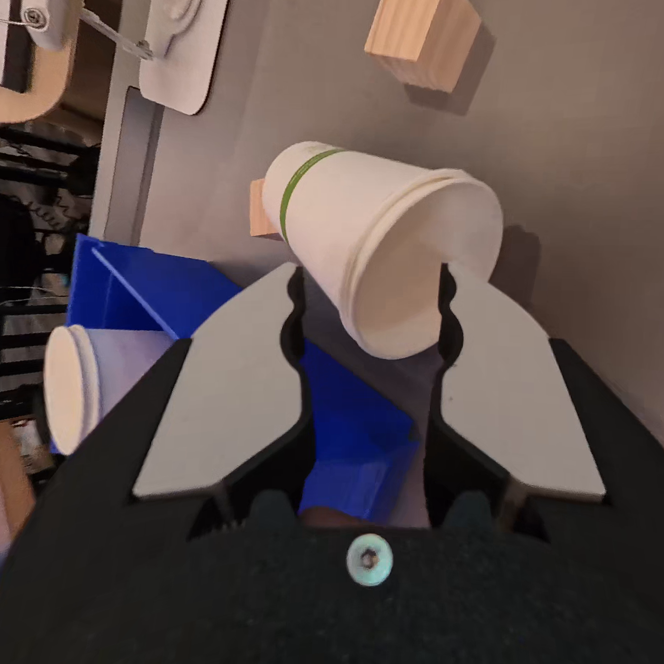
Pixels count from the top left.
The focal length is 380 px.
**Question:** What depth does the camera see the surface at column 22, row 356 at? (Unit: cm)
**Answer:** 357.1 cm.

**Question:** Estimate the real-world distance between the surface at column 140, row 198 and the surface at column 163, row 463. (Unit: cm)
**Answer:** 50.1 cm.

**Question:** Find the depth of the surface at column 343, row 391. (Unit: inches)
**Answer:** 9.1 in.

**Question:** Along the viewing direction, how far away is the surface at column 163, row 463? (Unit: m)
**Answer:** 0.071 m.

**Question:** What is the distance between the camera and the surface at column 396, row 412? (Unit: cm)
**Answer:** 23.1 cm.

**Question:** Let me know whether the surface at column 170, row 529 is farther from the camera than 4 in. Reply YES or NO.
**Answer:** NO.

